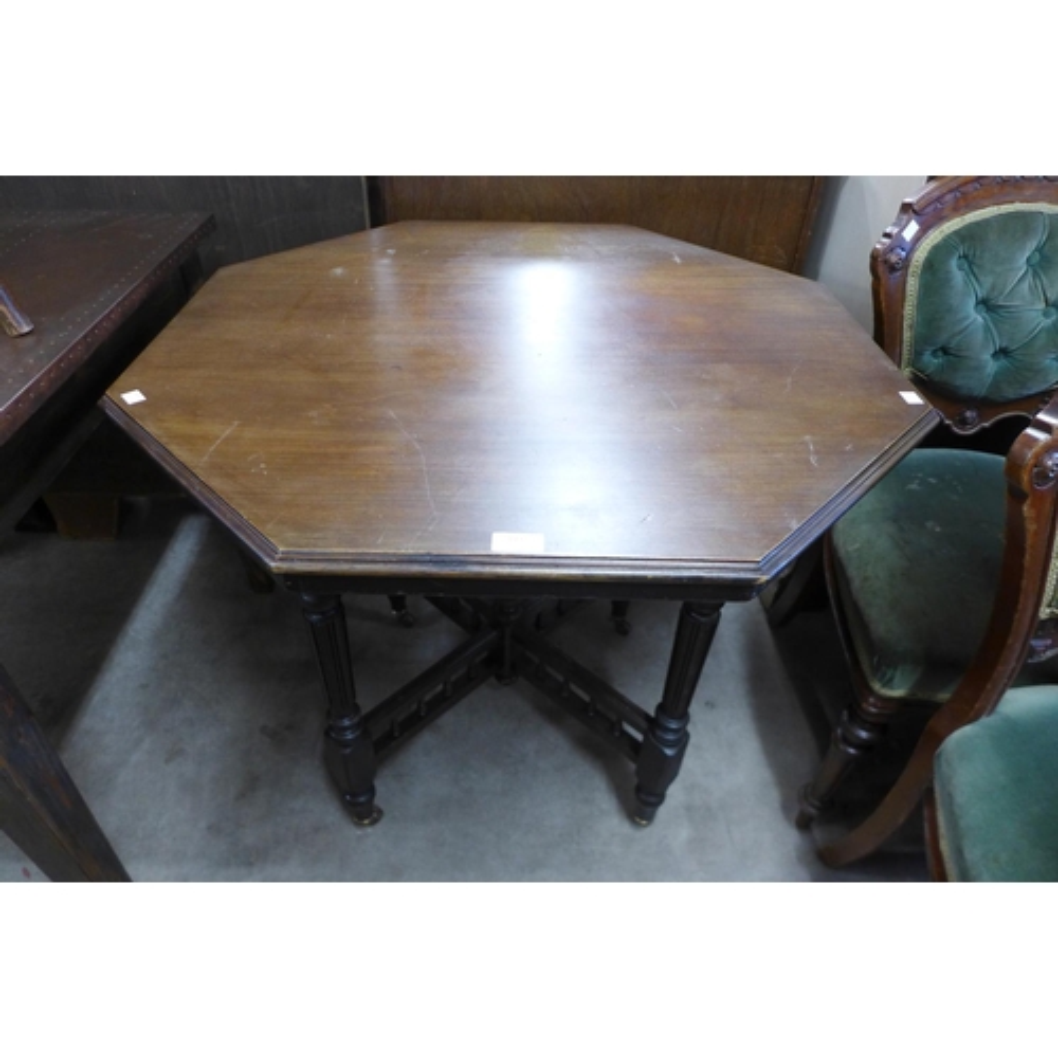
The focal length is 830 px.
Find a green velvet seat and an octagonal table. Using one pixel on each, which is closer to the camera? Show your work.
Green velvet seat: at (921, 570), depth ≈ 118.7 cm
Octagonal table: at (519, 451), depth ≈ 100.3 cm
Depths: 100.3 < 118.7
Answer: octagonal table
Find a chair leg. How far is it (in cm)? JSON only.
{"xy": [845, 754], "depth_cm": 122.0}
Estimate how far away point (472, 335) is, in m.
1.24
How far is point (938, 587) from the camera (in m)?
1.16
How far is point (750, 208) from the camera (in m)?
1.76
